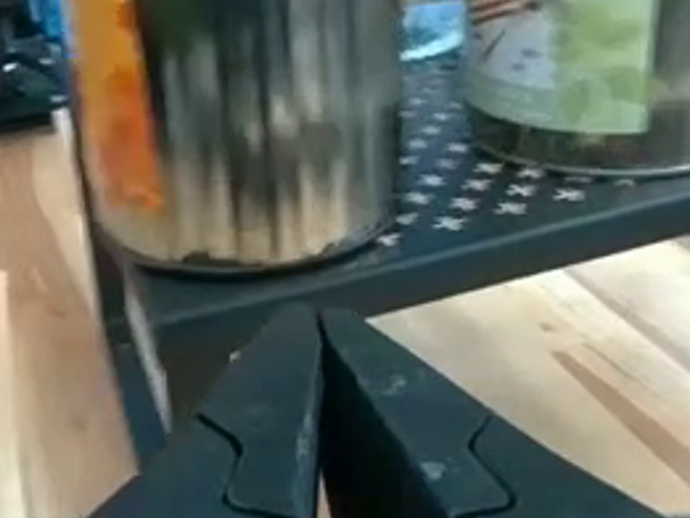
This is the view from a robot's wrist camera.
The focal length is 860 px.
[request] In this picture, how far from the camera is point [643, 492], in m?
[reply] 0.314 m
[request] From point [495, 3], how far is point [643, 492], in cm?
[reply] 18.7 cm
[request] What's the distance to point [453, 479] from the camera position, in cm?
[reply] 6.5 cm
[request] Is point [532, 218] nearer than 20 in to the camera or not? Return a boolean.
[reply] True
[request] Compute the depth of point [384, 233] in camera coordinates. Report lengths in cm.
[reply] 19.9 cm
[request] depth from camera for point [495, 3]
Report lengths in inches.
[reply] 8.4 in
